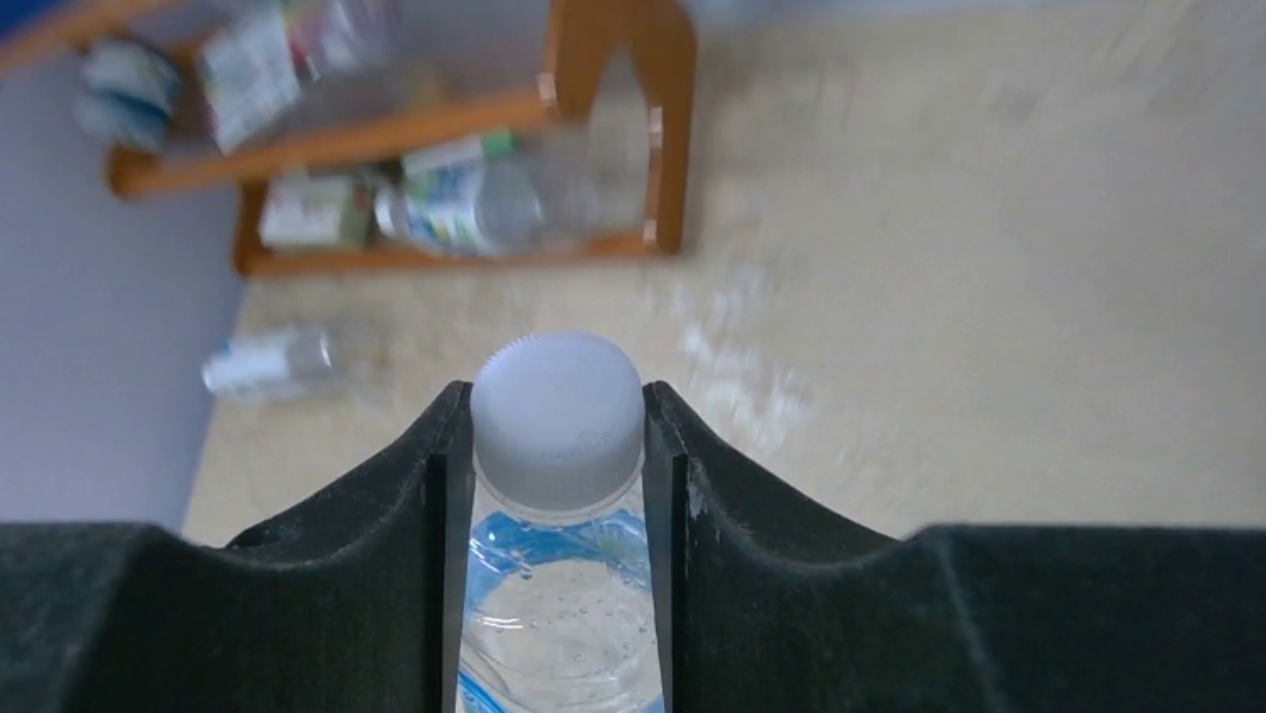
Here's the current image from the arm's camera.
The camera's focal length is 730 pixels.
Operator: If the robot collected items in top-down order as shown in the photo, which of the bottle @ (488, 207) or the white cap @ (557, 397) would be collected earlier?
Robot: the bottle
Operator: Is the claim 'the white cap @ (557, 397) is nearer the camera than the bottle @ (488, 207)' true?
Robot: yes
